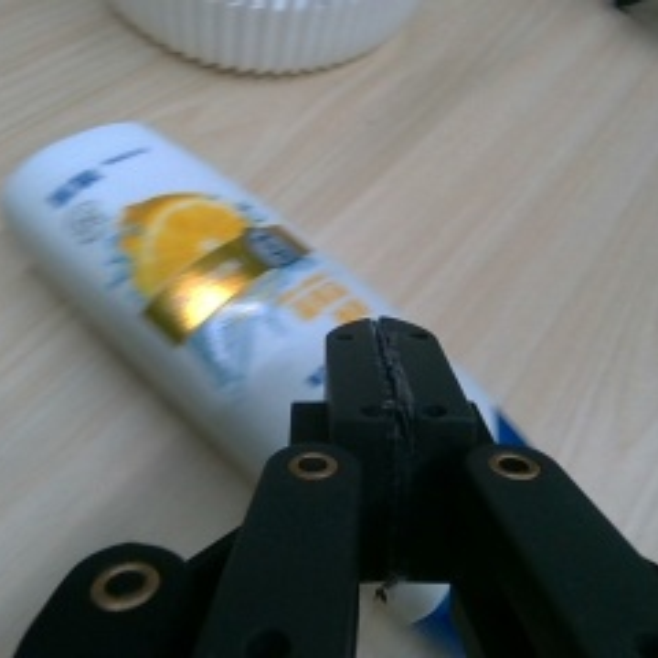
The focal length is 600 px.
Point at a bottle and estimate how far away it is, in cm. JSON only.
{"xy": [209, 291], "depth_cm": 14.2}
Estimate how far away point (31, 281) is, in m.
0.177
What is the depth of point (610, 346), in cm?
20.3
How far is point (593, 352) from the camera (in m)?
0.201
